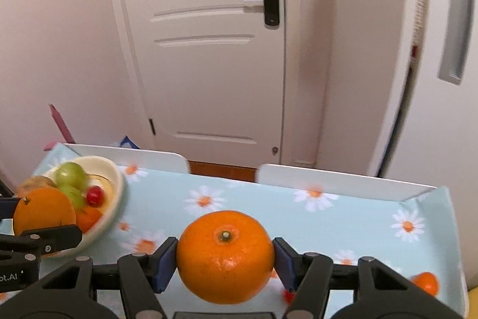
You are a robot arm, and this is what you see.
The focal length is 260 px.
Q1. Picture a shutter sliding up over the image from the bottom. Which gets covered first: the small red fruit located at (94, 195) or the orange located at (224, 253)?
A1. the orange

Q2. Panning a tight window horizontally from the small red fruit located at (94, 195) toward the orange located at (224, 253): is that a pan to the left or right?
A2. right

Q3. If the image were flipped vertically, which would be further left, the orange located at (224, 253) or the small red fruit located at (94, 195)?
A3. the small red fruit

